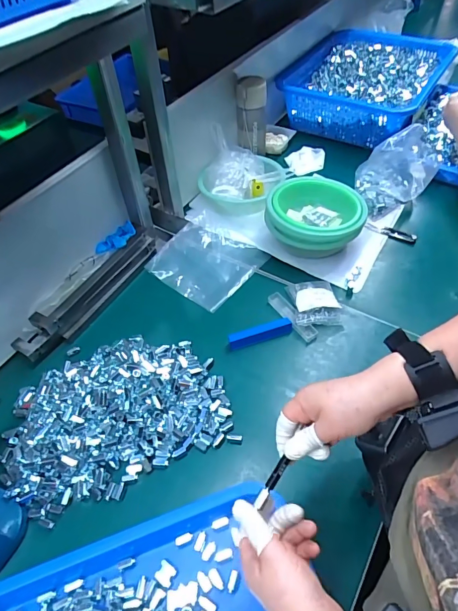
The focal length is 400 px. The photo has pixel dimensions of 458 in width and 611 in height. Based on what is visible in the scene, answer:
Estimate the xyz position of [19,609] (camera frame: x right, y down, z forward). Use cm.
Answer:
(-23.8, 34.6, 45.5)

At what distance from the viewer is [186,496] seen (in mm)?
539

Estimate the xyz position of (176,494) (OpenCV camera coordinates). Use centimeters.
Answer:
(-7.1, 25.4, 53.9)

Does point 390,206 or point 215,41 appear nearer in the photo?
point 390,206

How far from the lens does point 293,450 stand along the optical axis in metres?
0.388

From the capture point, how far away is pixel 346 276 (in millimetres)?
743

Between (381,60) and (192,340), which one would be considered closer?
(192,340)

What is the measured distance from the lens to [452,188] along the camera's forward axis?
0.908 m

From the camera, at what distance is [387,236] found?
2.701ft

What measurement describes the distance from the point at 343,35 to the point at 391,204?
0.669 meters

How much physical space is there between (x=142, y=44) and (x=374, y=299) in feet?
1.779

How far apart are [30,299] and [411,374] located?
0.588 meters

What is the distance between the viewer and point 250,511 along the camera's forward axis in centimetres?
36.7

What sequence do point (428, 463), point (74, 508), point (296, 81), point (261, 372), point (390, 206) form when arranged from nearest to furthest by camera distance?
point (428, 463), point (74, 508), point (261, 372), point (390, 206), point (296, 81)

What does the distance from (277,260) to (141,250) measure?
26.7cm

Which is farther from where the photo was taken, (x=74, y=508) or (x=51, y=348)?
(x=51, y=348)

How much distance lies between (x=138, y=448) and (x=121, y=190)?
46.0 cm

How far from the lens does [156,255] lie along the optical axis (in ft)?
2.599

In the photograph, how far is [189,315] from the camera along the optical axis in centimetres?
73.4

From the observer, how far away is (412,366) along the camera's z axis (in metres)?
0.359

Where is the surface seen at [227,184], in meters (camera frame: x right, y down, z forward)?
(-0.003, -0.259, 0.856)

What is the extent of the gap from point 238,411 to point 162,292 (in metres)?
0.287

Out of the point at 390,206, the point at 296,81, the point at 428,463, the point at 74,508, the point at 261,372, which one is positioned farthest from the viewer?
the point at 296,81
